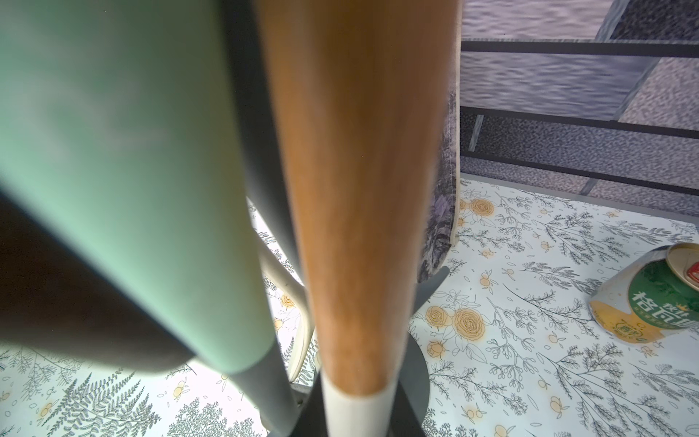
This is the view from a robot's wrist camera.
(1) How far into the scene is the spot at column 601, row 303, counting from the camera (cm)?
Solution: Approximately 30 centimeters
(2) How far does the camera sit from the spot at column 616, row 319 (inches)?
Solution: Approximately 11 inches
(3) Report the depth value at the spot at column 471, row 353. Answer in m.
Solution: Approximately 0.31 meters
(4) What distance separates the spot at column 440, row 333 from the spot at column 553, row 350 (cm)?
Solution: Approximately 13 centimeters
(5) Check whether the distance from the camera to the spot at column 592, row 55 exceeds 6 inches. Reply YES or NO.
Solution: YES
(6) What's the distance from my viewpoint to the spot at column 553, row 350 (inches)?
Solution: Approximately 12 inches
